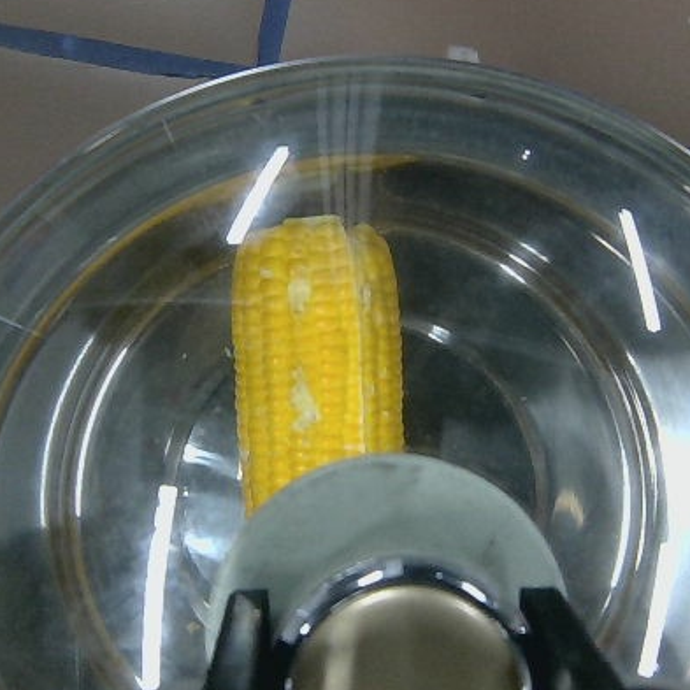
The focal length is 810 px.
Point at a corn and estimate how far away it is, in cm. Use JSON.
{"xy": [316, 311], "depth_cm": 22.6}
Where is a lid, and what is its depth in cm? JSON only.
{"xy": [624, 352], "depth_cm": 25.0}
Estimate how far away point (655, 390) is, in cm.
24.3
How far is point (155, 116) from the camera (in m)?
0.19
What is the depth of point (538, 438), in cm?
27.8
